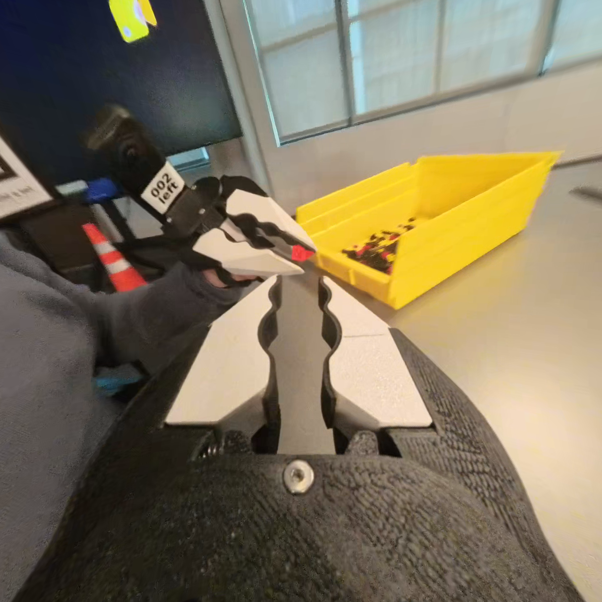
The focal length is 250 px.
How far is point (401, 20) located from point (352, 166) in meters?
1.05

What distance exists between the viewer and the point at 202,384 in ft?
0.24

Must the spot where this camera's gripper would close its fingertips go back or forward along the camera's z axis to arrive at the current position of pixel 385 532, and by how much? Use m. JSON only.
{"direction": "back", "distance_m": 0.110}

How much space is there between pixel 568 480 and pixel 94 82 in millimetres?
1842

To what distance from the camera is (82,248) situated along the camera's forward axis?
2.88m

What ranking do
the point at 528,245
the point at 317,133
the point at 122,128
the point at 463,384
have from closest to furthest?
the point at 122,128 < the point at 463,384 < the point at 528,245 < the point at 317,133

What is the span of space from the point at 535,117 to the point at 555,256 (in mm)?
2922

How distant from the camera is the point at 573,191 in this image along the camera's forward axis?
0.45 metres

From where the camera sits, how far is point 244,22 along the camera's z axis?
203.7 centimetres

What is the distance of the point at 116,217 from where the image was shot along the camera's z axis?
164.5 cm

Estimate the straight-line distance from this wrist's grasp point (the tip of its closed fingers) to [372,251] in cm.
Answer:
31.0

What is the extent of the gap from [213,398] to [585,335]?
321 mm

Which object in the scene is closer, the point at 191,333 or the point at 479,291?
the point at 479,291

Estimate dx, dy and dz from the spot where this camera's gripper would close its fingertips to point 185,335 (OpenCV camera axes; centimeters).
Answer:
(-16.2, 6.1, 20.1)

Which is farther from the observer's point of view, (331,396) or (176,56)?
(176,56)

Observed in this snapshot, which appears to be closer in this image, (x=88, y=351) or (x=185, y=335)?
(x=88, y=351)

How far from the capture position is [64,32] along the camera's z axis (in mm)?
1054

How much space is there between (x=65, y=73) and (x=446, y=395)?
1855 mm

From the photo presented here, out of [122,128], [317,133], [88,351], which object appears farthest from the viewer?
[317,133]

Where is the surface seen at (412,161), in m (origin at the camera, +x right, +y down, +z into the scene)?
(1.076, -1.349, 2.444)

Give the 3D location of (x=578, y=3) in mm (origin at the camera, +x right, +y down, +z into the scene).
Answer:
(2024, -2176, 1846)

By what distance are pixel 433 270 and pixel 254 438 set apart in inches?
10.48

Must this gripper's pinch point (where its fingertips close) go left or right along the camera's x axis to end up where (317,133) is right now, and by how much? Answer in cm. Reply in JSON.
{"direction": "right", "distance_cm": 16.1}

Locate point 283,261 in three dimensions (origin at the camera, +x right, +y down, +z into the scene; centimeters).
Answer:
(-1.2, -2.8, 17.6)

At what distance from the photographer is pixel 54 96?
1185mm

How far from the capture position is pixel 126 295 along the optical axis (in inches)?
13.91

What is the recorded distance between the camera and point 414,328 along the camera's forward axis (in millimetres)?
280
